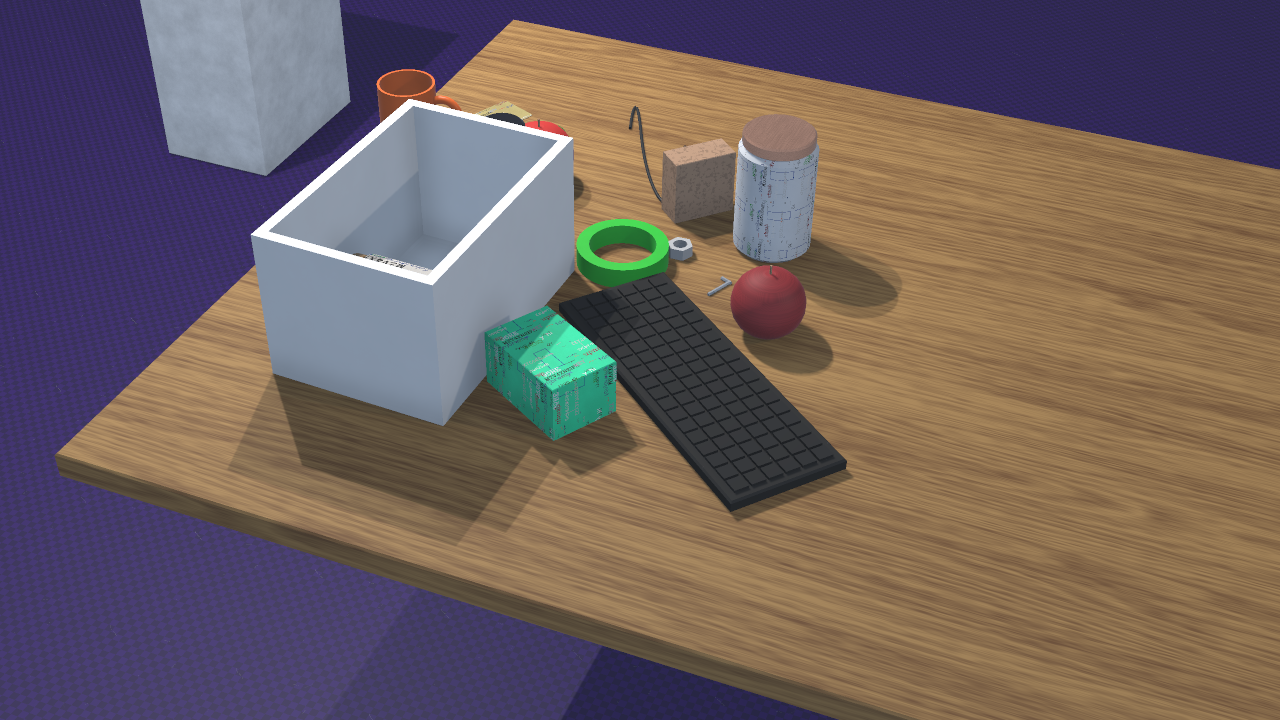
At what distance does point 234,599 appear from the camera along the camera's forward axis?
236.4 centimetres

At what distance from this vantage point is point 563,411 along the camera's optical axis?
1.537 metres

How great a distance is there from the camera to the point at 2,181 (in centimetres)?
328.2

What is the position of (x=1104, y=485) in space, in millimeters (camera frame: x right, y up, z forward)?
(444, -120, 1514)

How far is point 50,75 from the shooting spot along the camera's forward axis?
143.68 inches

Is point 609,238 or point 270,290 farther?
point 609,238

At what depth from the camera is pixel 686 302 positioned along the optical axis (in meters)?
1.710

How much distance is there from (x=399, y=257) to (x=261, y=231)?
280mm

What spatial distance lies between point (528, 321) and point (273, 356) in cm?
26.3

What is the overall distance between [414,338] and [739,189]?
0.449m

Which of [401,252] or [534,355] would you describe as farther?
[401,252]

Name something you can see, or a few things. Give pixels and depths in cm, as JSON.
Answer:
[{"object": "keyboard", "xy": [703, 391], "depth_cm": 159.0}]

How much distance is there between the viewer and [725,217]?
73.89 inches

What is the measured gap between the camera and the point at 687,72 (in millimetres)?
2165

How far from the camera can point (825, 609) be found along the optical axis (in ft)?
4.529

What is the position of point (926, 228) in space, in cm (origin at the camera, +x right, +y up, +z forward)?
(33.7, 15.5, 186.5)

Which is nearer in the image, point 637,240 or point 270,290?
point 270,290

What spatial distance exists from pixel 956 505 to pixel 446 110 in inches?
27.27
